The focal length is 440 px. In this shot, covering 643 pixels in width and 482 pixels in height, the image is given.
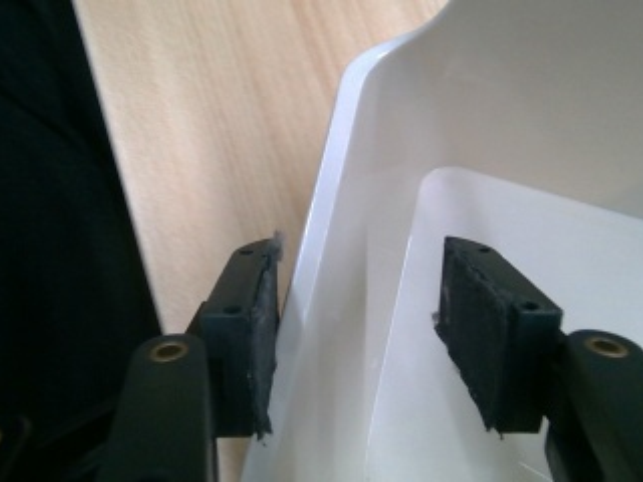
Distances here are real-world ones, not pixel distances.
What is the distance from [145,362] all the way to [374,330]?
0.110 metres

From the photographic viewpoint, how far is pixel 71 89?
16.9cm

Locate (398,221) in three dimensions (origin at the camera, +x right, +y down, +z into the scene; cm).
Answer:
(3.0, -0.7, 16.8)

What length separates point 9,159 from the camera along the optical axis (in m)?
0.160

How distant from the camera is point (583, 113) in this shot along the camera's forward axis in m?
0.127

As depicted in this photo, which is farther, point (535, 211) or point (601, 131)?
point (535, 211)

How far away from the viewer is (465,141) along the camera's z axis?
0.167 meters

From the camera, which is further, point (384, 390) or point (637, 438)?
point (384, 390)

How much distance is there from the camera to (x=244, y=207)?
16.7 cm

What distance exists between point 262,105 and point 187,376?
0.452 feet

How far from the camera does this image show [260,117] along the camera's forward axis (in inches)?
6.91

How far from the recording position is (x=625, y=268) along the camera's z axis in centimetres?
17.7

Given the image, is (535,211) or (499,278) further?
(535,211)

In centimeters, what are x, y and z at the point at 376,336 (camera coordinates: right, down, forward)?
(2.1, 3.6, 16.3)

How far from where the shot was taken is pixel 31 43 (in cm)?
17.0

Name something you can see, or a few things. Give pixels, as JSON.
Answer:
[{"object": "white wall", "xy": [342, 201]}]

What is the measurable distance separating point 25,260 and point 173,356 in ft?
0.400

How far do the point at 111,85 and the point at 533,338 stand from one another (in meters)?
0.173
